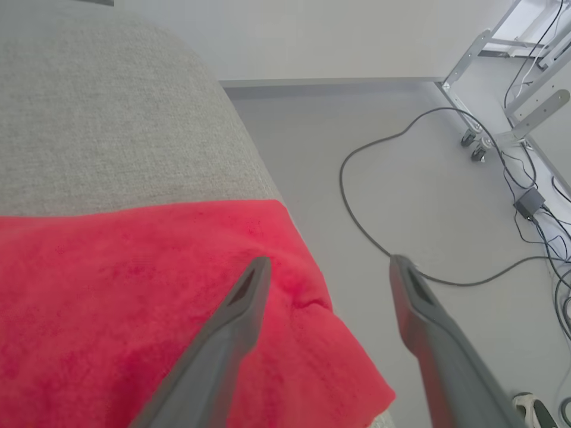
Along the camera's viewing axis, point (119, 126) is 222 mm out.
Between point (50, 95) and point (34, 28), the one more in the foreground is point (50, 95).
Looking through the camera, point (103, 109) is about 228 mm away.
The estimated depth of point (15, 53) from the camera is 236 mm.
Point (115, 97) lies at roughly 237 mm from the camera.
